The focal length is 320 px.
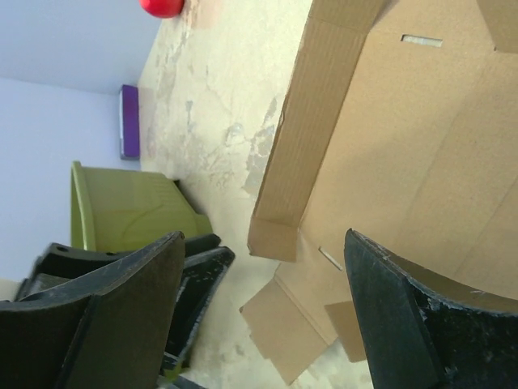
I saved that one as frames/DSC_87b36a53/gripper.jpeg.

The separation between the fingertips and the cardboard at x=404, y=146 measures thirteen centimetres.
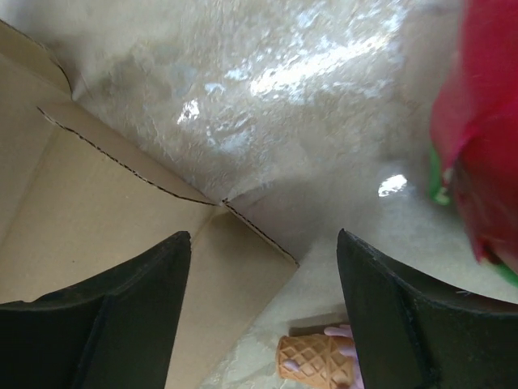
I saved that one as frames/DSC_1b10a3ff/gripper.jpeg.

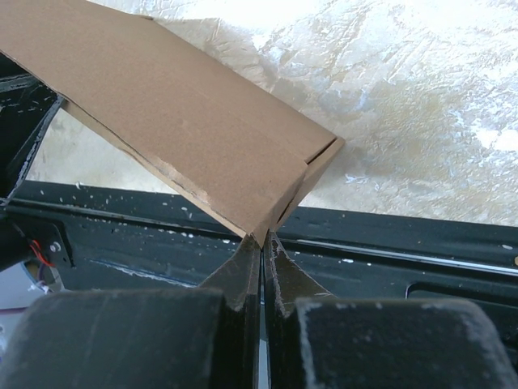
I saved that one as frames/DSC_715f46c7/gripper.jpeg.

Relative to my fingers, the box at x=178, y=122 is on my left.
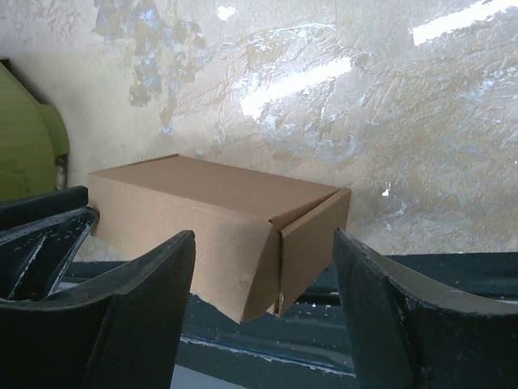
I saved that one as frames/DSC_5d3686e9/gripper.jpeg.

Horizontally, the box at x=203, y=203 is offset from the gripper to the left.
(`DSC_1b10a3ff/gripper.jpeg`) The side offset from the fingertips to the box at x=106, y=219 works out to nine centimetres left.
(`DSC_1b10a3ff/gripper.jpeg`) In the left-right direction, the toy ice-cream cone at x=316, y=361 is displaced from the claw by three centimetres right.
